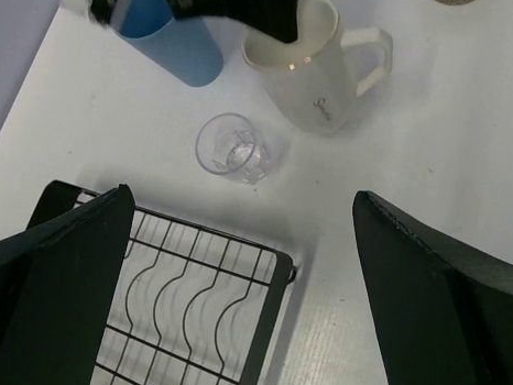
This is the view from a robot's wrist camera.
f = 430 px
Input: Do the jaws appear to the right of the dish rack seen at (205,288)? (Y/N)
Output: Y
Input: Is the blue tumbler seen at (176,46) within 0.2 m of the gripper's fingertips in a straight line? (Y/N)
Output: N
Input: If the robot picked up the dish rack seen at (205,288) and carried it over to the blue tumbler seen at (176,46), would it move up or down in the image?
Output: up
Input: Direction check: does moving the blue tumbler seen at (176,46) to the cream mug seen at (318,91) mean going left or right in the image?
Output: right
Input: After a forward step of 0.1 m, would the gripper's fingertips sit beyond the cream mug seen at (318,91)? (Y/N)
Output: N
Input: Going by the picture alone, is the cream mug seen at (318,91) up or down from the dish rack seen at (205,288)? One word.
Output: up
